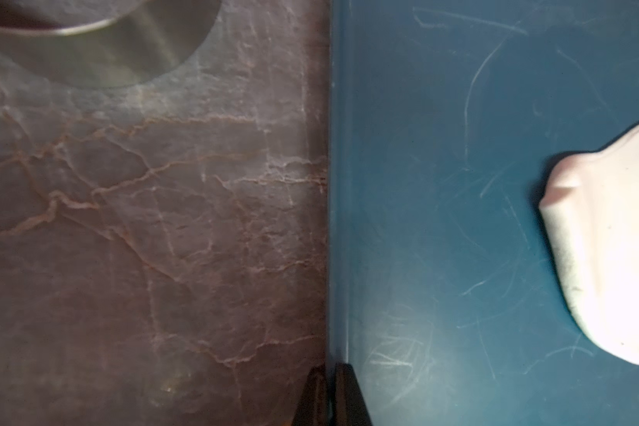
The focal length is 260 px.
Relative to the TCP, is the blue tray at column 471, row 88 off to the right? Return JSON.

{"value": true}

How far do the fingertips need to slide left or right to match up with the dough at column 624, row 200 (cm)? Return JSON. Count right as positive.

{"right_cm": 12.0}

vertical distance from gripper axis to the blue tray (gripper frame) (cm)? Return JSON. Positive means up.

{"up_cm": 8.9}

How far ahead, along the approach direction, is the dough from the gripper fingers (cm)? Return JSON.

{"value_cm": 3.8}

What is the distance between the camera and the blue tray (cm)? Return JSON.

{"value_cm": 10.1}

